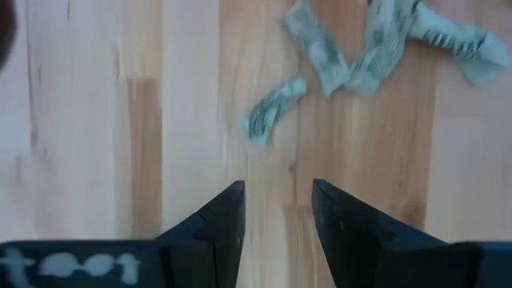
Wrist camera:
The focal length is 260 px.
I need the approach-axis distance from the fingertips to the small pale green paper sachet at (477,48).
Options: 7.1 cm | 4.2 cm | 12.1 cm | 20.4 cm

4.2 cm

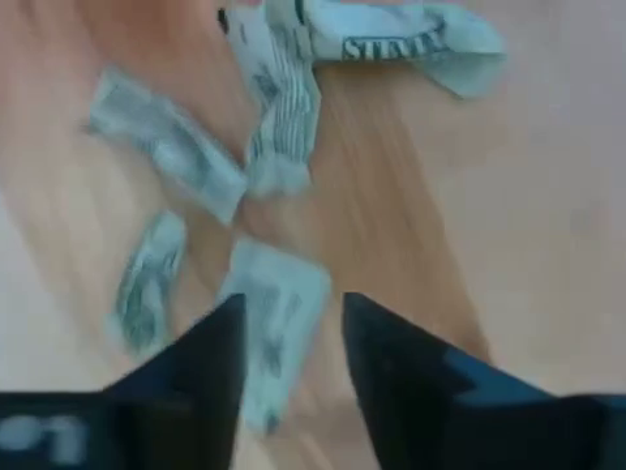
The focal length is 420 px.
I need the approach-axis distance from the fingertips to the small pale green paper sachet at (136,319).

2.4 cm.

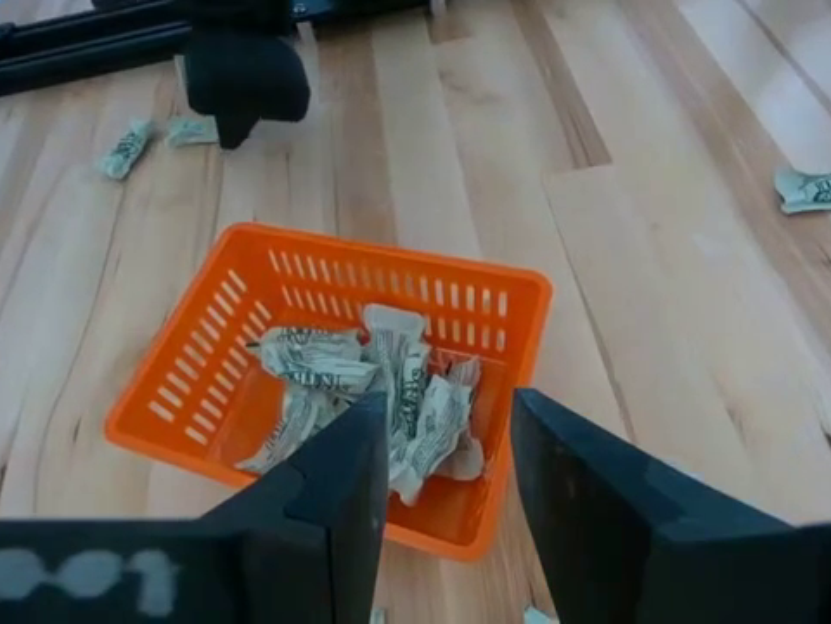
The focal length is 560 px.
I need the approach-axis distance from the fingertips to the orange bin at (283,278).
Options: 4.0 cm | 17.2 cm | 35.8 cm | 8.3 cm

17.2 cm

